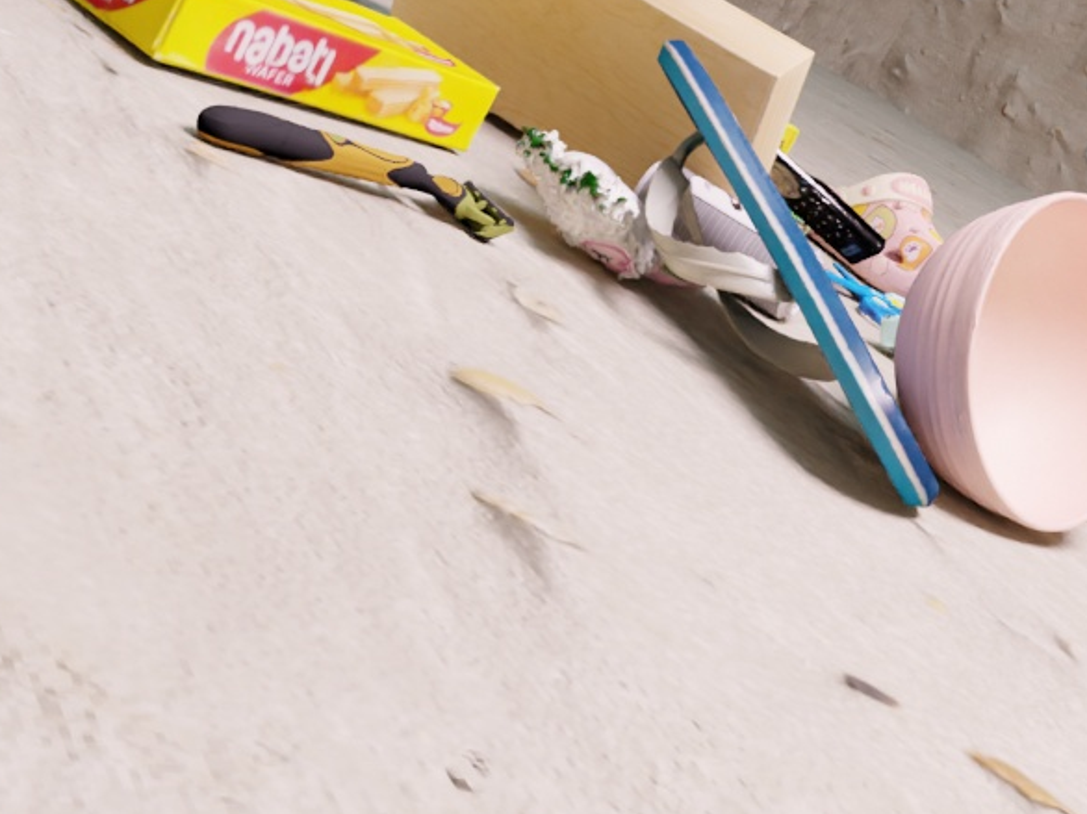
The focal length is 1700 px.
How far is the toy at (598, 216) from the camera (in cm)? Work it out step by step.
Edges: (520, 133), (681, 283)
Real size across the view ≈ 10.6 cm
Apparent size = √((681 − 520)² + (283 − 133)²) = 220 px
Depth = focal length × real size / apparent size = 1700 × 10.6 / 220 = 81.9 cm
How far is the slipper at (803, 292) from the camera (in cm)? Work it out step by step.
Edges: (673, 41), (929, 504)
Real size across the view ≈ 24.3 cm
Apparent size = √((929 − 673)² + (504 − 41)²) = 529 px
Depth = focal length × real size / apparent size = 1700 × 24.3 / 529 = 78.1 cm
